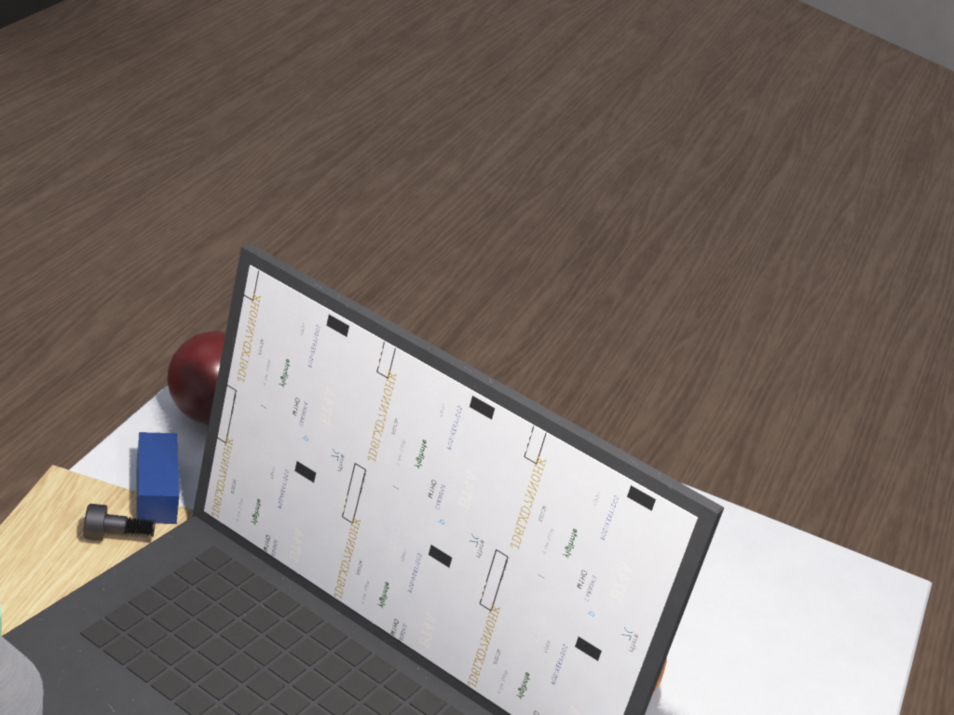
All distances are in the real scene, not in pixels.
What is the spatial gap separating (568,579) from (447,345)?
1.540 metres

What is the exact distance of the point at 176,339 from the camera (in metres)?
2.251

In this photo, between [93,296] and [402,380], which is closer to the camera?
[402,380]

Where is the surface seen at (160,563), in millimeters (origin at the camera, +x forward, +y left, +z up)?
(952, 196, -128)

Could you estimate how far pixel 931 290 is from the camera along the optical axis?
9.219 ft

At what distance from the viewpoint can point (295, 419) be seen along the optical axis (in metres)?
0.918

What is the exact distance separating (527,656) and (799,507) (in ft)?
4.544

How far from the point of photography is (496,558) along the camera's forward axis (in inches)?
33.92

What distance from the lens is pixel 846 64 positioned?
3.706 metres

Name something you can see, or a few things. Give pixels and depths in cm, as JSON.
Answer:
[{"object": "block", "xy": [157, 477], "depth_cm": 100.2}]

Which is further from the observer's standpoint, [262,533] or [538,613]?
[262,533]

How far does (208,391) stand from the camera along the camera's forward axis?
3.463 ft

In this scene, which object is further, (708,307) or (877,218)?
(877,218)

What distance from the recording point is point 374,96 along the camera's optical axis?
307.2 centimetres

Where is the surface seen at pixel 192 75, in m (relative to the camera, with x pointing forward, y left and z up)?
(2.998, 0.556, 0.551)

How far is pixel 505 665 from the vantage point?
34.68 inches

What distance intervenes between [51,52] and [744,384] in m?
1.501

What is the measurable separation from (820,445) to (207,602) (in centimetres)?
155.5
